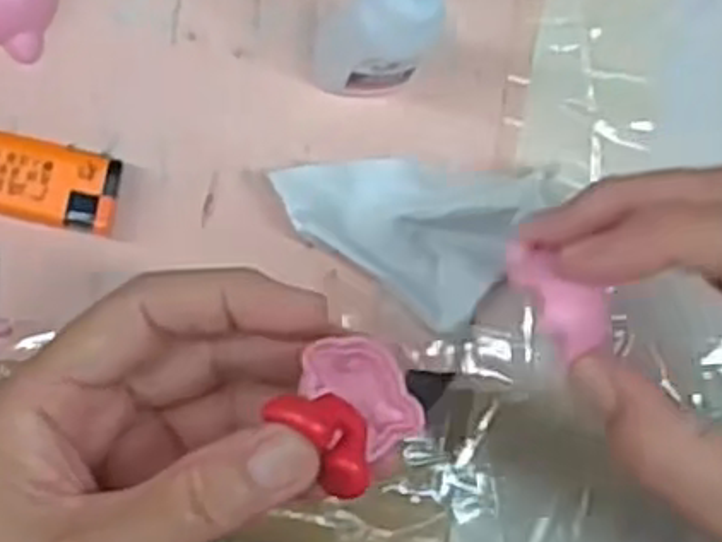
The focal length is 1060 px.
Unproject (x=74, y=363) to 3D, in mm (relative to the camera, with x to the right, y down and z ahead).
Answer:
(-67, 22, 242)

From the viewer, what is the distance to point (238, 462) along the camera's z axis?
236 millimetres

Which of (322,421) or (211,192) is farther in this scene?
(211,192)

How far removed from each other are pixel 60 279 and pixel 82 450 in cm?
7.6

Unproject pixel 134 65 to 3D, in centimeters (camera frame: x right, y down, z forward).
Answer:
(-6.8, -6.1, 31.4)

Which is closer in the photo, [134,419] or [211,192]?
[134,419]

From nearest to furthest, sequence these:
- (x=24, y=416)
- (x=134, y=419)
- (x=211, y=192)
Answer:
(x=24, y=416) → (x=134, y=419) → (x=211, y=192)

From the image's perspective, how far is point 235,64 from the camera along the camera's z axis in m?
0.320

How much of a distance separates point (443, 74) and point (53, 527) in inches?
7.29

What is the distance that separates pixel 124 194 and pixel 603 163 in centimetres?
15.0

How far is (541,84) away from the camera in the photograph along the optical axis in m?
0.342

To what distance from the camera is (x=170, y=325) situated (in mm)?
250

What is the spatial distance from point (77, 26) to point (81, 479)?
143mm

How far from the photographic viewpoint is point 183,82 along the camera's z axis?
0.316 meters

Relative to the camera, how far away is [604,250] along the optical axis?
9.23 inches

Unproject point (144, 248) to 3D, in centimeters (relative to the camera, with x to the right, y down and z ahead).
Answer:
(-6.4, -0.7, 31.0)

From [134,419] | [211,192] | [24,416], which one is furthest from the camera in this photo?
[211,192]

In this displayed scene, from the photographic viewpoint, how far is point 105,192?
303mm

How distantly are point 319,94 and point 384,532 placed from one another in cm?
13.6

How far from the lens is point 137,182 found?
31.1 centimetres

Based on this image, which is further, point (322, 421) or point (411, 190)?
point (411, 190)

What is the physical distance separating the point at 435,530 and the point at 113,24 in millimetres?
182

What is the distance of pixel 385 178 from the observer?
318 mm
